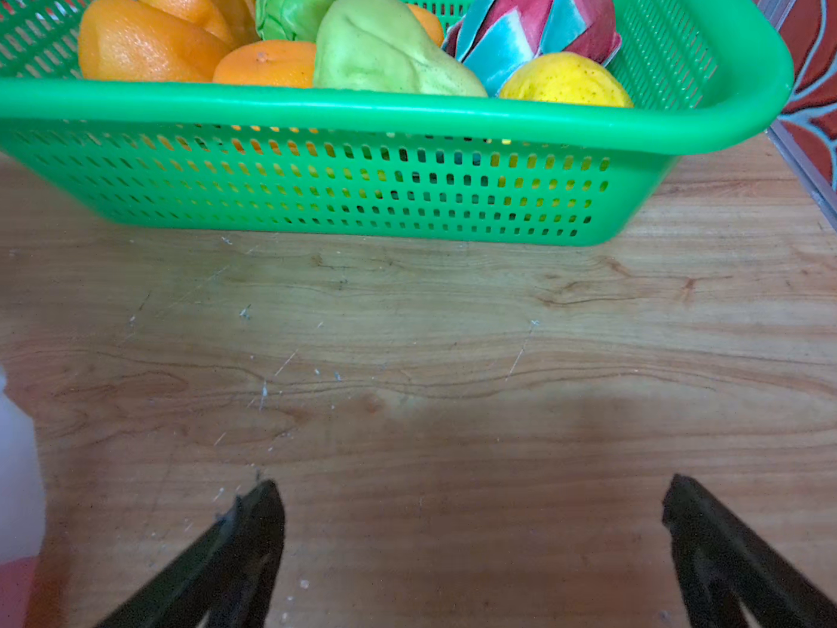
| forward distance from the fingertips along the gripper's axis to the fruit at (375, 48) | 14.6 centimetres |
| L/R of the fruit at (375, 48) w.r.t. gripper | Left |
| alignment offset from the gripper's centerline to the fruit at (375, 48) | Left 4.9 centimetres / up 9.3 centimetres |
